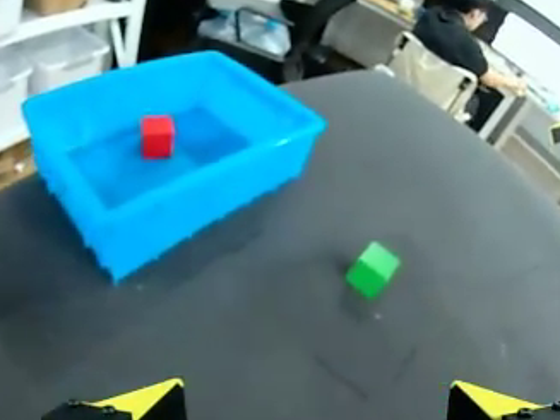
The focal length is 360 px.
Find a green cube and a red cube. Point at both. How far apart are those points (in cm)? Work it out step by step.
Green cube: pixel (370, 268), depth: about 28.9 cm
Red cube: pixel (156, 138), depth: about 29.2 cm
Offset in the image plane: about 22.1 cm
Depth offset = 29.2 - 28.9 = 0.3 cm
Distance = sqrt(offset in the image plane^2 + depth offset^2) = sqrt(22.1^2 + 0.3^2) = 22.1 cm
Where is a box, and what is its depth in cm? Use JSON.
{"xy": [184, 201], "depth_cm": 23.1}
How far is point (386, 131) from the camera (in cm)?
53.7
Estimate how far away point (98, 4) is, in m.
0.903
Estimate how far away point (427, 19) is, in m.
1.563
